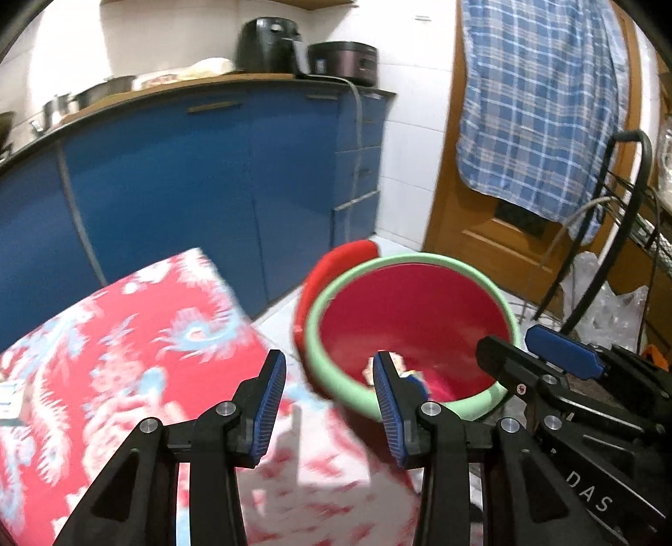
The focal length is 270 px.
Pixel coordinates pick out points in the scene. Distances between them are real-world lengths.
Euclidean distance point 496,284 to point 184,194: 127.6cm
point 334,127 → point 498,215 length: 75.4cm
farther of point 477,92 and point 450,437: point 477,92
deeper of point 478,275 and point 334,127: point 334,127
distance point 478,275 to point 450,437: 29.1cm
